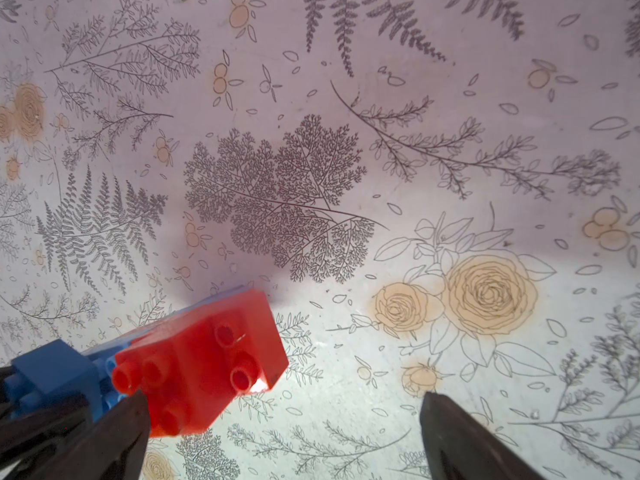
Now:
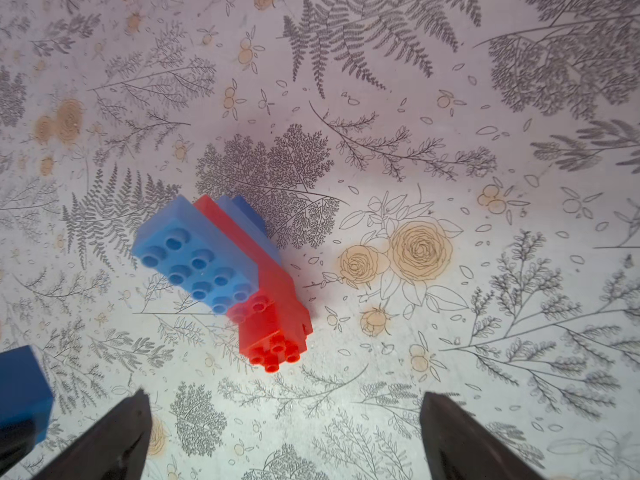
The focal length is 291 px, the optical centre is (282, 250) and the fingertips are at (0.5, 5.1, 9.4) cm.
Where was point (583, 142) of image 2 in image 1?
out of view
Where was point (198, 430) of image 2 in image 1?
[208, 474]
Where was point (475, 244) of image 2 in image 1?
[574, 291]
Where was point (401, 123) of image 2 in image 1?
[469, 112]
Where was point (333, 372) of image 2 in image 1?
[365, 433]
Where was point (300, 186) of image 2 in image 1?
[319, 202]
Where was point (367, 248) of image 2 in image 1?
[412, 288]
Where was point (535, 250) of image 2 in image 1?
out of view
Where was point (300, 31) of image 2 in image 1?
out of view
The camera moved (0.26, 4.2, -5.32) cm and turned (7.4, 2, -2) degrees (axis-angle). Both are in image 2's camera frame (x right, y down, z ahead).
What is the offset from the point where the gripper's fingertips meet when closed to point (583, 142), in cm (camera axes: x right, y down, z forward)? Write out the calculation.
In image 1: out of view, so can't triangulate
Estimated depth ≈ 16.5 cm
Right of the camera ≈ 17.1 cm
Down from the camera ≈ -5.7 cm
Offset = (right, down, depth) − fingertips = (17.1, -5.7, 16.5) − (0.5, 5.1, 9.4) = (16.6, -10.8, 7.1) cm
Between the fingers? no
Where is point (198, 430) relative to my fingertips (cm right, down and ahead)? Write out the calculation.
In image 1: (208, 474)
Lens distortion: small
Without the rotation = (208, 474) rotated by (-7.4, -2, 2) degrees = (178, 540)
Parallax in y = 540 − 430 = 110 px
Pixels from centre = 540 − 250 = 290 px
Depth = (focal length × move down − pixels from centre × move ahead) ÷ parallax = (291 × 4.2 − 290 × (-5.32)) ÷ 110 = (1222.2 − (-1542.8)) ÷ 110 = 2765 ÷ 110 = 25.1 cm
Right of the camera ≈ -7.3 cm
Down from the camera ≈ 14.5 cm
Offset = (right, down, depth) − fingertips = (-7.3, 14.5, 25.1) − (0.5, 5.1, 9.4) = (-7.8, 9.4, 15.7) cm
Between the fingers? no
